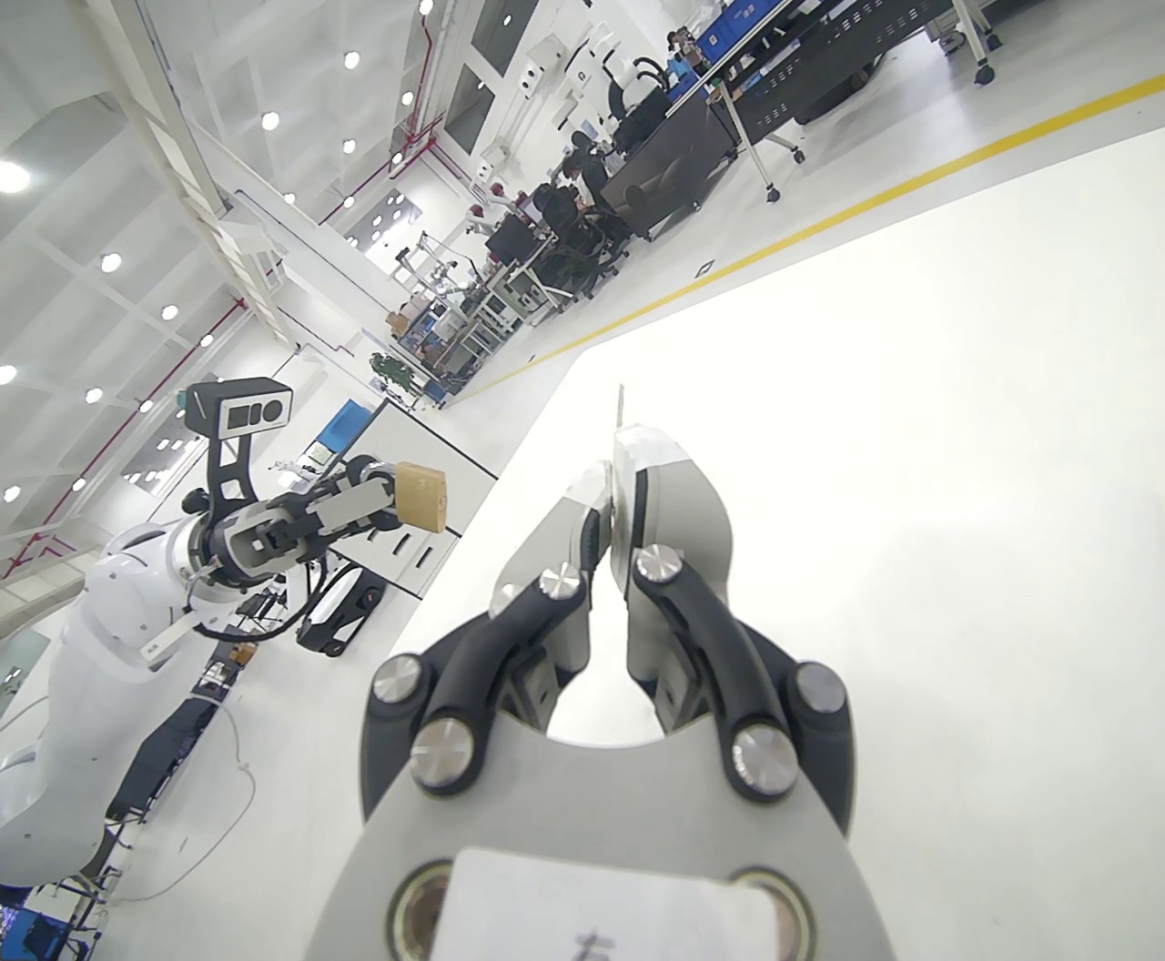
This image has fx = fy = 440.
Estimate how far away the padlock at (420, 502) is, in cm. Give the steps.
True size ≈ 4.2 cm
Edge pixels: (420, 465), (420, 528)
Size in pixels = 528 − 465 = 63 px
Distance from the camera = focal length × true size ÷ size in pixels = 440 × 4.2 ÷ 63 = 29.3 cm
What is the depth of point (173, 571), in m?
0.316
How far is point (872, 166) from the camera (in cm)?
192.2
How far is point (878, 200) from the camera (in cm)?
170.4
